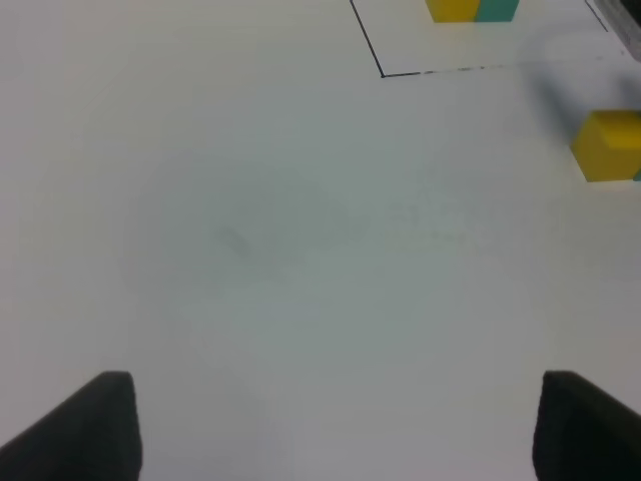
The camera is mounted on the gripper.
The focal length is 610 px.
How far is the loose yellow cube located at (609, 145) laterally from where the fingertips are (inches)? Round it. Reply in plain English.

Something like 8 inches right.

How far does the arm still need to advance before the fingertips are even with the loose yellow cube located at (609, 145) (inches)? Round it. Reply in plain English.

Approximately 13 inches.

